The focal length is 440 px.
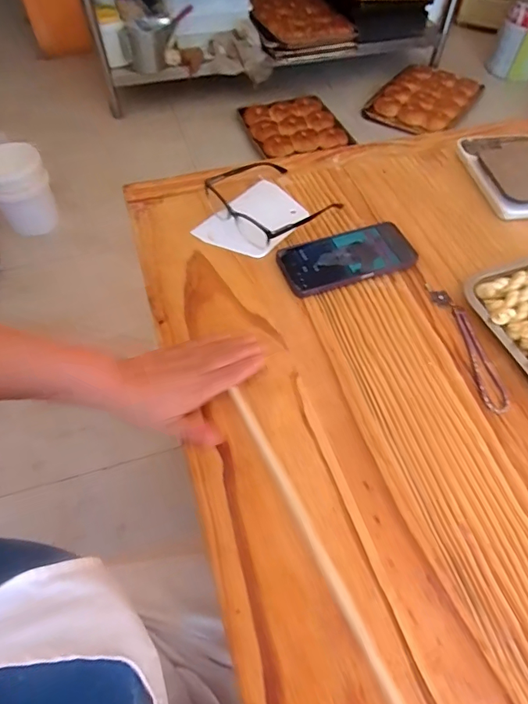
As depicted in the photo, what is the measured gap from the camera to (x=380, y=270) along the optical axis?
524 mm

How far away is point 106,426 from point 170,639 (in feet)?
2.391

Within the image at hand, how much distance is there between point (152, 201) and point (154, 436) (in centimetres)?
61.2

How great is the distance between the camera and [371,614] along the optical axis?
0.339 metres

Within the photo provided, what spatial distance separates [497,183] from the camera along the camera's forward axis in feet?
1.867

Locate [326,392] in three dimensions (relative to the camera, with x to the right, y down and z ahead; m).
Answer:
(0.062, 0.041, 0.443)

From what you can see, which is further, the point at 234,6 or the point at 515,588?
the point at 234,6

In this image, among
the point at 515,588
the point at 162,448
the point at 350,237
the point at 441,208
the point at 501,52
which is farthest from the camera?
the point at 501,52

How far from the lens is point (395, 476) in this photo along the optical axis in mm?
402

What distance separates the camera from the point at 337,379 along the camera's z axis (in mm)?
454

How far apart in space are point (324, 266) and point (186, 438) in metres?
0.260

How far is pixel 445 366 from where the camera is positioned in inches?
18.15

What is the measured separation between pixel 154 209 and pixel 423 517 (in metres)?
0.499

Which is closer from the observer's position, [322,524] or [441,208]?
[322,524]

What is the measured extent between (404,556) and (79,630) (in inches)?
9.75

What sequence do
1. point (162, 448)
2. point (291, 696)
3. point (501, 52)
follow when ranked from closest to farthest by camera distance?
point (291, 696), point (162, 448), point (501, 52)

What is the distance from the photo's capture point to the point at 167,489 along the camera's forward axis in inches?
40.86

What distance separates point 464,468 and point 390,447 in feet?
0.220

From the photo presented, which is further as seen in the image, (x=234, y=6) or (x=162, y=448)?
(x=234, y=6)

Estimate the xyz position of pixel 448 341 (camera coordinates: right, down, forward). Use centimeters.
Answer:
(19.9, -1.1, 47.7)

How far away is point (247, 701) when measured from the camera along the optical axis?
309 mm

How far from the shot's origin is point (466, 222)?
1.940 ft

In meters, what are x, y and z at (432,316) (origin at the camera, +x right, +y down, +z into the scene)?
(0.189, -0.040, 0.497)
